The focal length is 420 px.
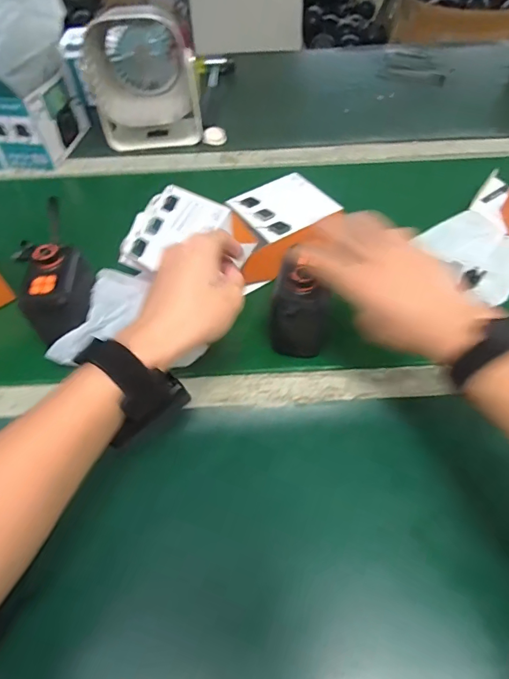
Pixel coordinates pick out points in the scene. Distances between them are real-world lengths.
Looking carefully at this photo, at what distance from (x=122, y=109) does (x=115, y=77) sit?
5.1 centimetres

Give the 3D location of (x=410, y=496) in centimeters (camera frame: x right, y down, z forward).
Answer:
(14.3, 14.4, 38.2)

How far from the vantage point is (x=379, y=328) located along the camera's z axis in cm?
32.9

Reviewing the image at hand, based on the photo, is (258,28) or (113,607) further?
(258,28)

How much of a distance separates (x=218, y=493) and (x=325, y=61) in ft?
3.047

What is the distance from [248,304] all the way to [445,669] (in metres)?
0.420

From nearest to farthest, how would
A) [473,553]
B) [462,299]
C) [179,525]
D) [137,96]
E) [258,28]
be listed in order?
[462,299] < [473,553] < [179,525] < [137,96] < [258,28]

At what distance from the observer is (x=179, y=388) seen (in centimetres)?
33.7

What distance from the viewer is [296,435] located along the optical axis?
0.410 metres

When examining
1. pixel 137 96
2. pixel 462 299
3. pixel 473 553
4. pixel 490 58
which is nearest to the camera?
pixel 462 299

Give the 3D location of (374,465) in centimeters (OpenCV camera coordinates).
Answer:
(11.4, 12.0, 39.6)

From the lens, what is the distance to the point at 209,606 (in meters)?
0.383

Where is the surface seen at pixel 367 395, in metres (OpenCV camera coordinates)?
(0.117, 0.058, 0.432)

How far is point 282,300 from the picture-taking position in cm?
41.3

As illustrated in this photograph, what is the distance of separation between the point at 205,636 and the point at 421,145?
76.4cm

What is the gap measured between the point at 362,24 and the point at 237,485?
105.30 inches

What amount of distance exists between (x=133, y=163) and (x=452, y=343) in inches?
24.47

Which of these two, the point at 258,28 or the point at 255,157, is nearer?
the point at 255,157

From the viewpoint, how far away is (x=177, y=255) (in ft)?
1.031

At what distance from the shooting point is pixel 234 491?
40.5cm

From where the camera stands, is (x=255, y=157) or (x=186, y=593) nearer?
(x=186, y=593)

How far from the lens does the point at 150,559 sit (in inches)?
14.98

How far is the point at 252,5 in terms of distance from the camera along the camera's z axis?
2024 millimetres
